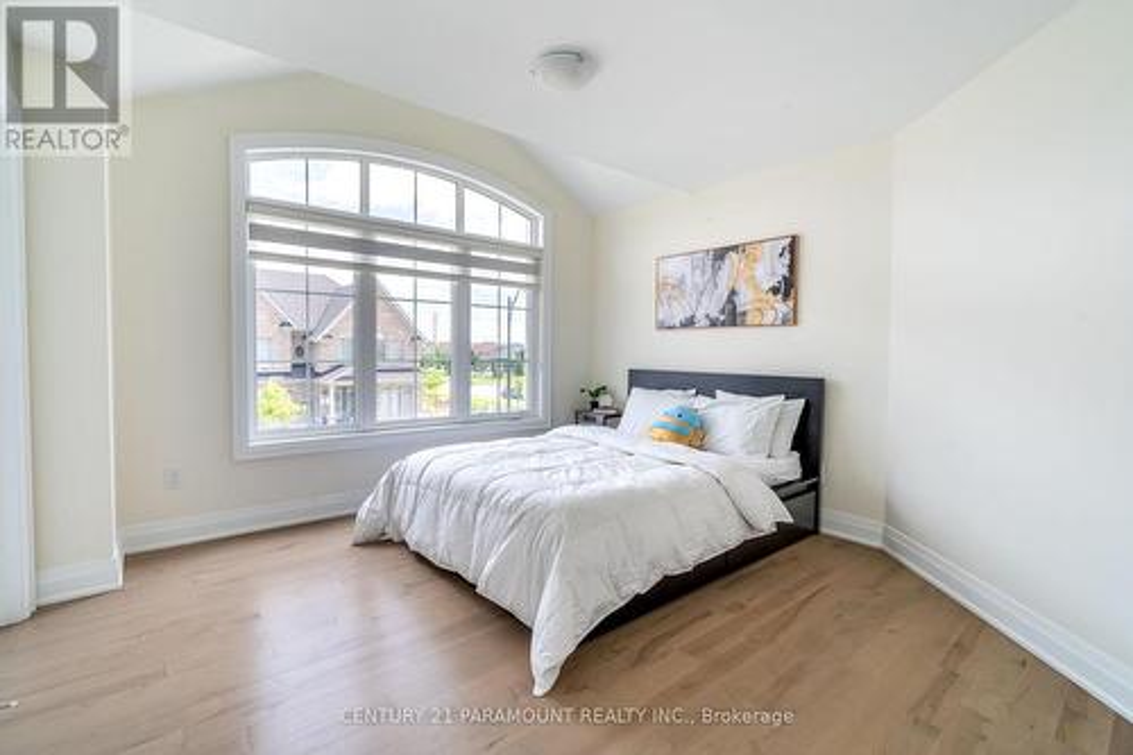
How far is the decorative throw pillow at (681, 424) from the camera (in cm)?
332.6
